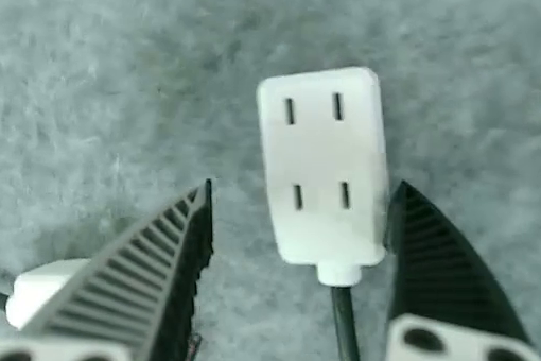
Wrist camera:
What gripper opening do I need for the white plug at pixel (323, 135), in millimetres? approx. 32 millimetres
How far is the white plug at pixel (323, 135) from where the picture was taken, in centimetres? approx. 12.7 centimetres
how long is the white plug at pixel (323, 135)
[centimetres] approx. 5.7 centimetres
